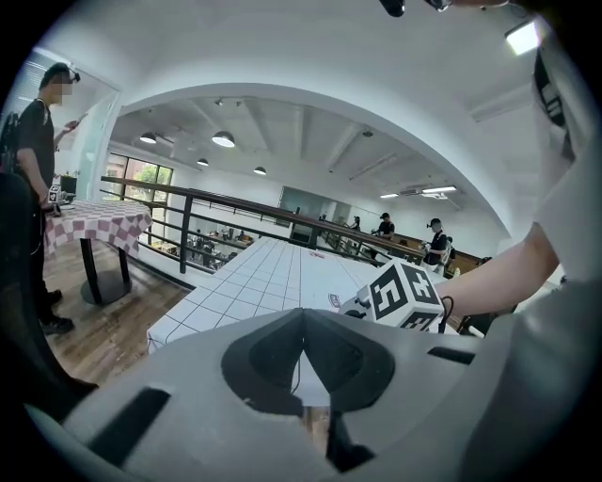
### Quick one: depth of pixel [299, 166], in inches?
241.3 in

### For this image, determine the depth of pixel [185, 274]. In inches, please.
53.3 in

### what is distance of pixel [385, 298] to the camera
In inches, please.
6.0 in

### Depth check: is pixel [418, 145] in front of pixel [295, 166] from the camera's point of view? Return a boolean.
true

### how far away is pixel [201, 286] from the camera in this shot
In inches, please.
14.0 in

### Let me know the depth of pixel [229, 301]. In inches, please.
13.6 in

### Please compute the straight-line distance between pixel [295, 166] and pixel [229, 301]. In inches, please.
267.0 in

